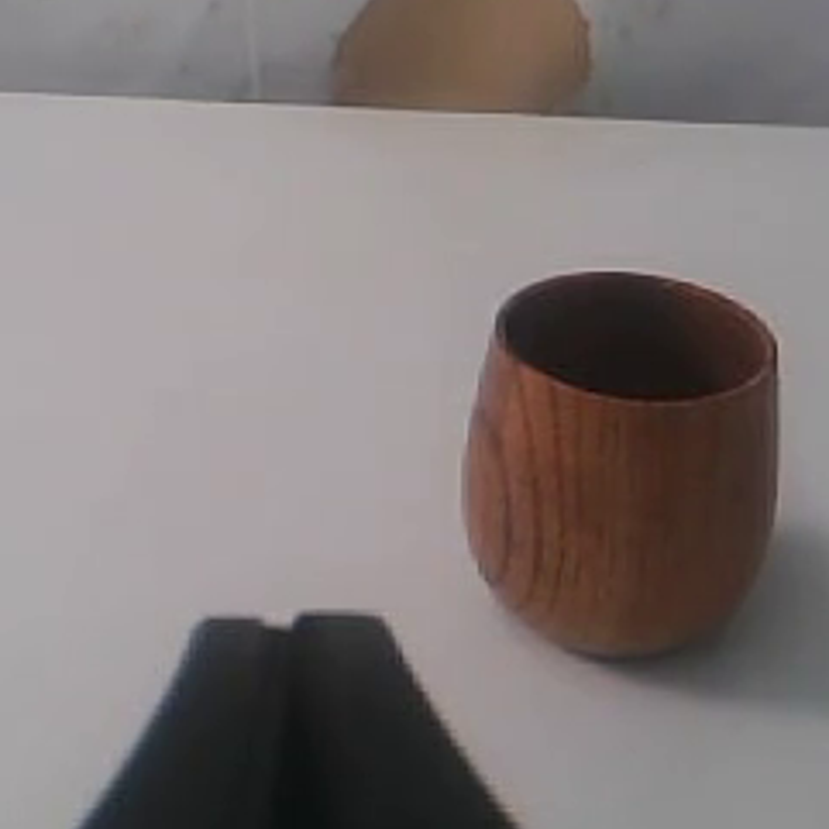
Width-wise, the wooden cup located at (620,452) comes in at 7.2cm.
